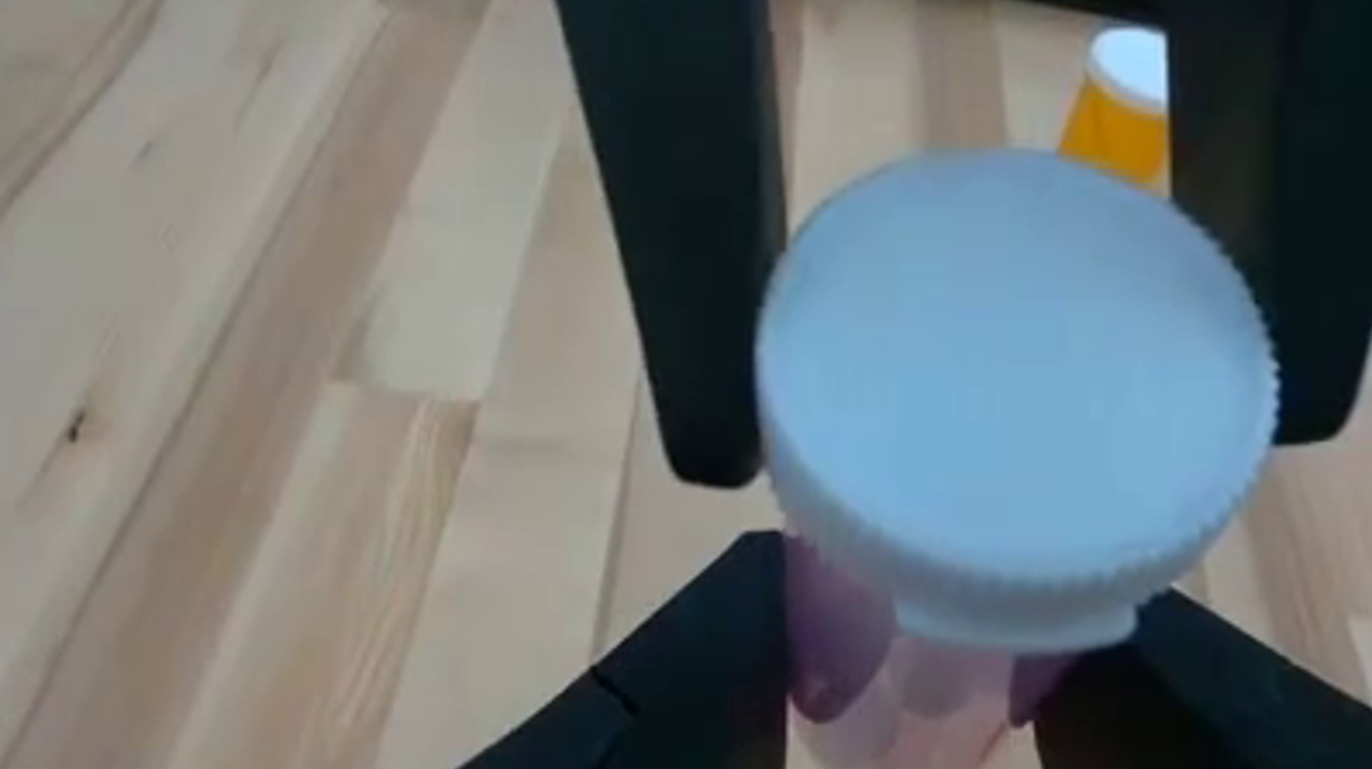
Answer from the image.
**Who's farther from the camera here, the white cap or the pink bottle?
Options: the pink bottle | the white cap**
the pink bottle

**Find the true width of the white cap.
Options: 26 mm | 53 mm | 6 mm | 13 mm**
26 mm

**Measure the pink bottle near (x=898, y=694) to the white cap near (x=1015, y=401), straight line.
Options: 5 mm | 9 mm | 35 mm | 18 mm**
35 mm

